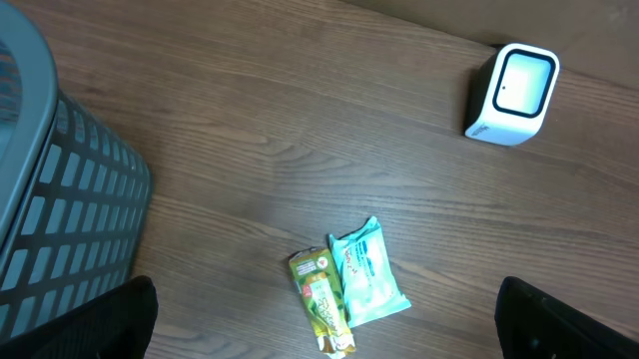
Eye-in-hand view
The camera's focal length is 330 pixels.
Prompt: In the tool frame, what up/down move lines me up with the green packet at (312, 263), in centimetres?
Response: down by 20.6cm

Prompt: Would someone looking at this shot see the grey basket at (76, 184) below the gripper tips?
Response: no

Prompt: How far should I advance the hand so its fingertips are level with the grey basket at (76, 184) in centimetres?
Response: 15.5cm

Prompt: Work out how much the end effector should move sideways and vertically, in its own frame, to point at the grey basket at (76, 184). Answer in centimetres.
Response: left by 19.3cm, down by 4.2cm

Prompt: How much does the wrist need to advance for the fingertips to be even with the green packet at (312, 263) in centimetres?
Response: 25.6cm

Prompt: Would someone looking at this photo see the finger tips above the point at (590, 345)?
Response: yes

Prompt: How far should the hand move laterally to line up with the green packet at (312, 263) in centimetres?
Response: left by 1.2cm

